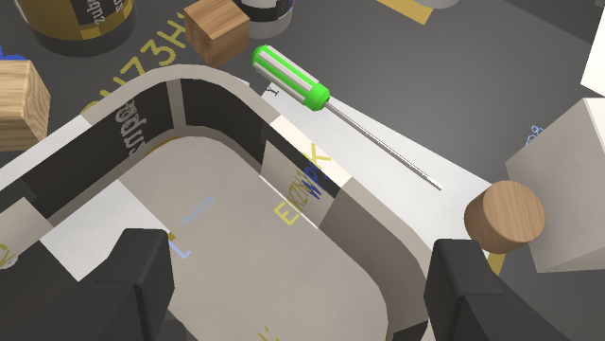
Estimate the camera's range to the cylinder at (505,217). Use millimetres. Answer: 250mm.
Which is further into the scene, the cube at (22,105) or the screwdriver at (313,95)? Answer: The screwdriver.
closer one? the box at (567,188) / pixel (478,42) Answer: The box at (567,188).
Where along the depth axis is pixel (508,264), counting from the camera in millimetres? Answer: 264mm.
